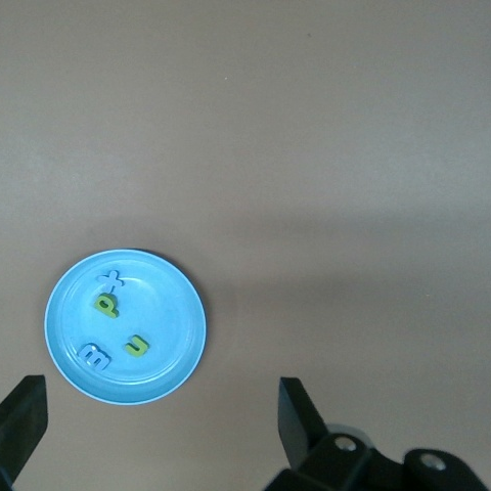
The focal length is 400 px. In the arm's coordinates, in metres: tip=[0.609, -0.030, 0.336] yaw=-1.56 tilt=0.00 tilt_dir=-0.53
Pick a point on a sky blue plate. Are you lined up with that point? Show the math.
Sky blue plate: at (126, 326)
Going straight down, the gripper lands at: (178, 279)
Offset right in the picture ≈ -0.069 m
Offset up in the picture ≈ -0.062 m
Picture right, in the arm's axes = (cos(yaw), sin(yaw)) = (cos(-1.56), sin(-1.56)) = (0.011, -1.000)
Picture up, in the arm's axes = (-sin(yaw), cos(yaw)) = (1.000, 0.011)
Move = offset right * picture right + offset up * picture up = -0.069 * (0.011, -1.000) + (-0.062) * (1.000, 0.011) = (-0.063, 0.068) m
Goal = tip + move = (0.609, -0.030) + (-0.063, 0.068) = (0.546, 0.038) m
Length of the move = sqrt((-0.063)^2 + 0.068^2) = 0.093 m
Lined up (within 0.02 m)? 0.093 >= 0.02, so no
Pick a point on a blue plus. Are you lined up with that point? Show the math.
Blue plus: at (113, 281)
Going straight down, the gripper lands at: (178, 279)
Offset right in the picture ≈ -0.082 m
Offset up in the picture ≈ -0.003 m
Picture right, in the arm's axes = (cos(yaw), sin(yaw)) = (cos(-1.56), sin(-1.56)) = (0.011, -1.000)
Picture up, in the arm's axes = (-sin(yaw), cos(yaw)) = (1.000, 0.011)
Move = offset right * picture right + offset up * picture up = -0.082 * (0.011, -1.000) + (-0.003) * (1.000, 0.011) = (-0.004, 0.082) m
Goal = tip + move = (0.609, -0.030) + (-0.004, 0.082) = (0.605, 0.052) m
Length of the move = sqrt((-0.004)^2 + 0.082^2) = 0.082 m
Lined up (within 0.02 m)? 0.082 >= 0.02, so no
